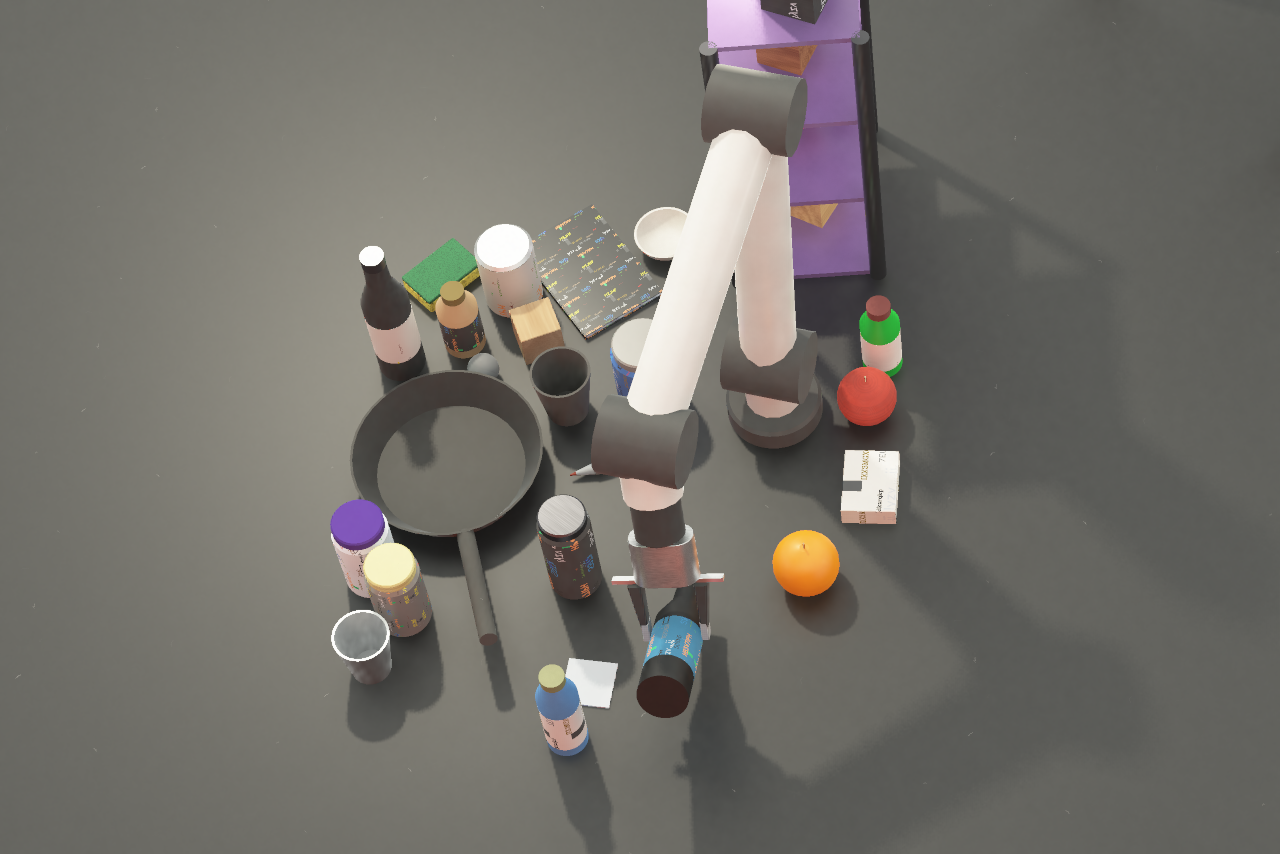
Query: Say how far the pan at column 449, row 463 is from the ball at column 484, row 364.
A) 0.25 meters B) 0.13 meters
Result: B
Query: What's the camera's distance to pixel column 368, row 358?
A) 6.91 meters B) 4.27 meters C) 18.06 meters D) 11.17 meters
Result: B
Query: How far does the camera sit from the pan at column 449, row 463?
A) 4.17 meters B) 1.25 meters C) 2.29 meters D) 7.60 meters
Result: A
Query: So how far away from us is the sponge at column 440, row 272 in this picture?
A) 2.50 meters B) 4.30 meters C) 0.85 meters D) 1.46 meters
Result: B
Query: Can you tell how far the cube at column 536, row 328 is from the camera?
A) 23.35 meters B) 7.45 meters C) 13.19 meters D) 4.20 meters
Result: D
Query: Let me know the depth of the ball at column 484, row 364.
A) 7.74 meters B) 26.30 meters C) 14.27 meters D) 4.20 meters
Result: D
